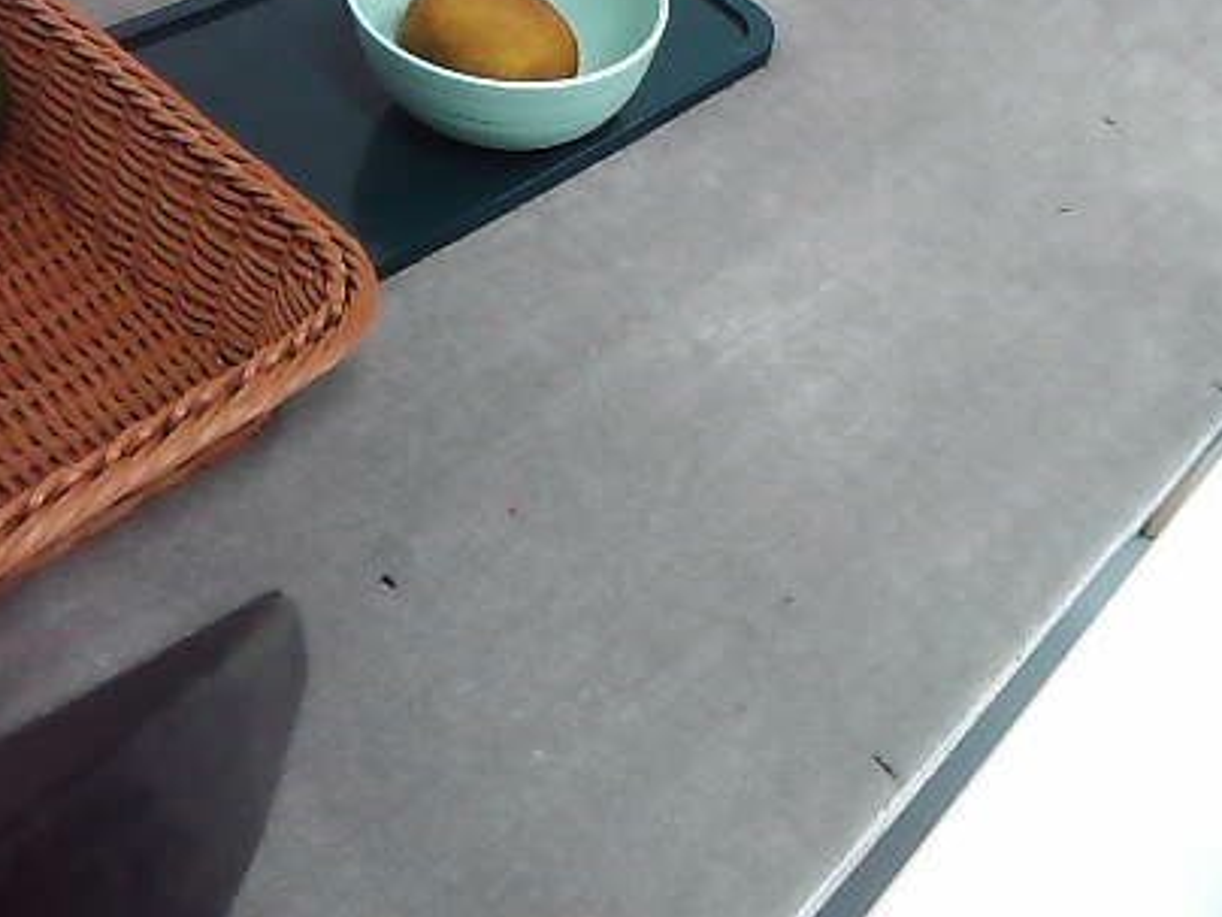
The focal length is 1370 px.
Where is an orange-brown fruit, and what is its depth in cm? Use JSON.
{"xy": [488, 25], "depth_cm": 52.8}
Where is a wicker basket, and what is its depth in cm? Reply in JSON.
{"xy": [40, 295], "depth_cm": 44.5}
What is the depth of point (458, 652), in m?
0.401
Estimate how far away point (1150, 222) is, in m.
0.600
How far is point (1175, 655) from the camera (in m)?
0.452
